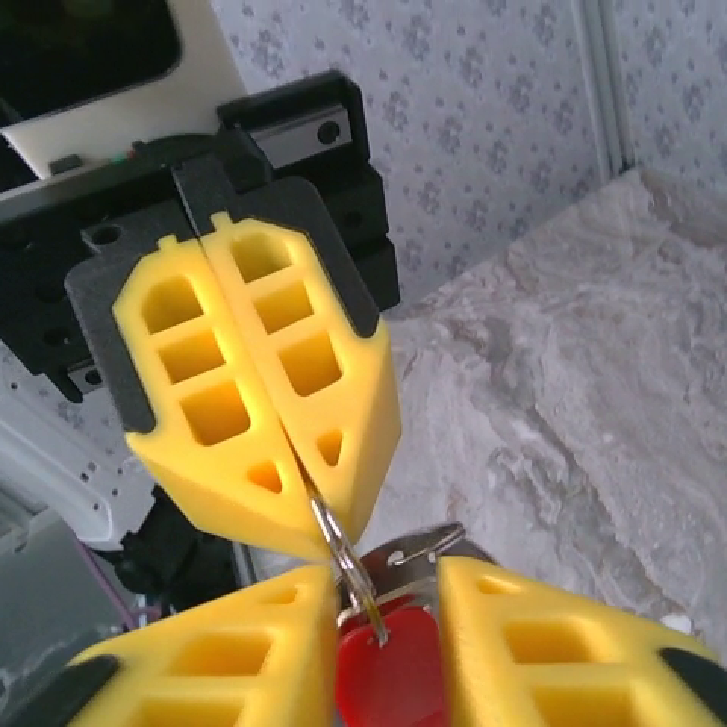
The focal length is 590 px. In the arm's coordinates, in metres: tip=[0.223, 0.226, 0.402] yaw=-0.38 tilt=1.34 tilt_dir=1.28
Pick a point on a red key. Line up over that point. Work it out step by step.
Red key: pixel (390, 685)
Going straight down, the gripper lands at: (433, 650)
Error right in the picture ≈ -0.011 m
Error up in the picture ≈ -0.002 m
Picture right, in the arm's axes = (cos(yaw), sin(yaw)) = (cos(-0.38), sin(-0.38)) = (0.929, -0.371)
Picture up, in the arm's axes = (-sin(yaw), cos(yaw)) = (0.371, 0.929)
Move = error right × picture right + error up × picture up = -0.011 × (0.929, -0.371) + (-0.002) × (0.371, 0.929) = (-0.011, 0.002) m
New position = tip + move = (0.223, 0.226) + (-0.011, 0.002) = (0.212, 0.228) m
Distance to move = √((-0.011)² + 0.002²) = 0.011 m
Already lined up (within 0.02 m)? 0.011 < 0.02, so yes
